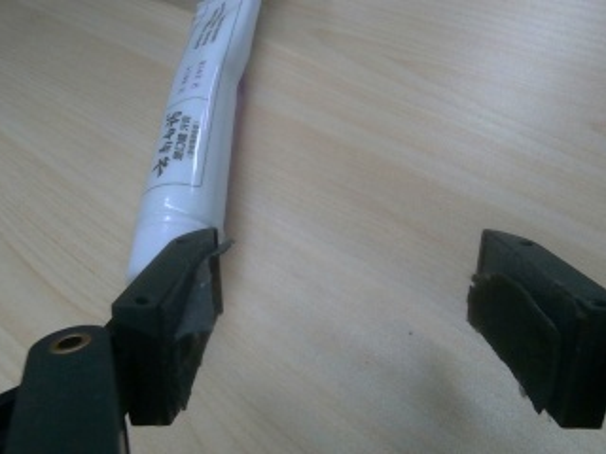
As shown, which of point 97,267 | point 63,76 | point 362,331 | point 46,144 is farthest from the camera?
point 63,76

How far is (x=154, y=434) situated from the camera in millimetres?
127

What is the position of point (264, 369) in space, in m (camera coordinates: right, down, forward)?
(-0.013, 0.047, 0.134)

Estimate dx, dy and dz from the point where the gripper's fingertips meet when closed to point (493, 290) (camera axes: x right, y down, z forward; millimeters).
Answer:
(31, 7, -24)

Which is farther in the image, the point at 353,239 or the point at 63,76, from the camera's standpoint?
the point at 63,76

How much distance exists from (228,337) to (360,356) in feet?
0.148

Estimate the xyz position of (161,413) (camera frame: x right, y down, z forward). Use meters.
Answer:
(-0.024, 0.032, 0.070)

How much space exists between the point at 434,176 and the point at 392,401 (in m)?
0.091

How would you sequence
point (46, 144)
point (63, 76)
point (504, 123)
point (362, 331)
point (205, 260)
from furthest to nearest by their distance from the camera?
point (63, 76), point (46, 144), point (504, 123), point (362, 331), point (205, 260)

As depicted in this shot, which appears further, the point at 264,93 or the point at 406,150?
the point at 264,93

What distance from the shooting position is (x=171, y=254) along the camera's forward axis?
84 millimetres

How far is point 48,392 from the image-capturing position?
0.055 m

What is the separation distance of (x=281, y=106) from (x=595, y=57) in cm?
15.8

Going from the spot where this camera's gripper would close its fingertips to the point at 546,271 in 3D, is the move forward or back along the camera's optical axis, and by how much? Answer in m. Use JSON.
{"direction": "back", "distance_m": 0.038}

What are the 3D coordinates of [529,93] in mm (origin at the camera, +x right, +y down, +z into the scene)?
(107, -63, 191)

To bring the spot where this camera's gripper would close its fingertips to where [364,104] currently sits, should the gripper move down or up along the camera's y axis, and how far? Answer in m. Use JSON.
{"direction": "up", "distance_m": 0.065}

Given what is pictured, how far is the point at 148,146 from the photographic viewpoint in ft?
0.640

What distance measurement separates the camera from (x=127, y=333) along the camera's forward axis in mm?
67

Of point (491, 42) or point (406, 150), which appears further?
point (491, 42)

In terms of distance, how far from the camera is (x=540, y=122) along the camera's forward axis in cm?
18.1

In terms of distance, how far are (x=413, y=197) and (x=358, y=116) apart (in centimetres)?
5.2

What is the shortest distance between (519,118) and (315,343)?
136mm

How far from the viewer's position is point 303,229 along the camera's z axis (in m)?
0.162

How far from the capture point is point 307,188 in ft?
0.567

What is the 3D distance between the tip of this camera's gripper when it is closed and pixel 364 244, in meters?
0.045

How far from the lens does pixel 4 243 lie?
0.564 feet

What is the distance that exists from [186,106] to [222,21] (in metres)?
0.067
